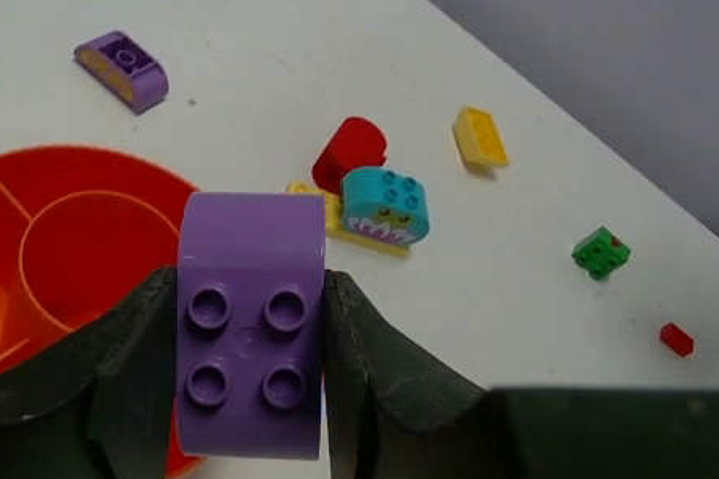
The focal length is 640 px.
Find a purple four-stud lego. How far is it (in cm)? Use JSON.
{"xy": [250, 326], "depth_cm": 13.6}
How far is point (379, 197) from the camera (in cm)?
41.9
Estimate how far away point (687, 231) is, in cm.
66.2
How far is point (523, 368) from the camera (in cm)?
44.7
